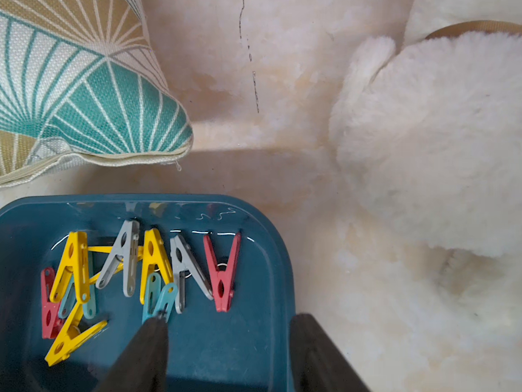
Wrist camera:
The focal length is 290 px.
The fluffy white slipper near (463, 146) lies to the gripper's right.
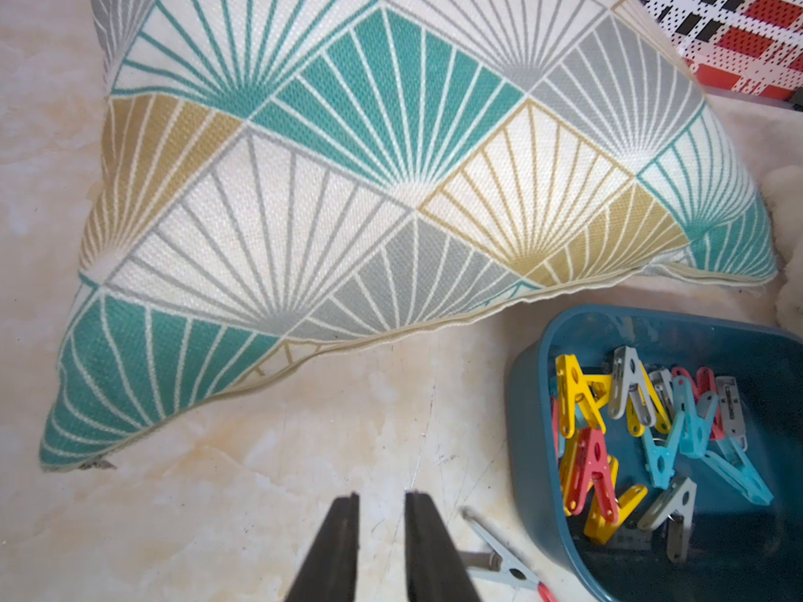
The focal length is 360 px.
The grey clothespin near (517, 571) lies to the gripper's right.
